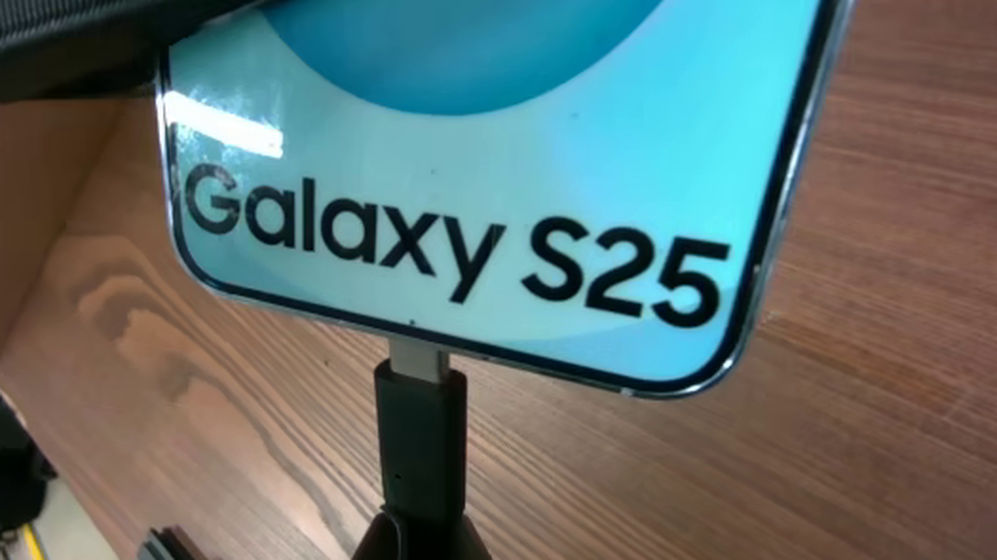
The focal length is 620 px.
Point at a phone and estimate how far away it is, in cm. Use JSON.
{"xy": [483, 158], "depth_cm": 6.3}
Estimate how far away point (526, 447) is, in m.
0.385
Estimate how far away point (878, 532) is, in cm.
28.9
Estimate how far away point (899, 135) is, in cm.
32.7
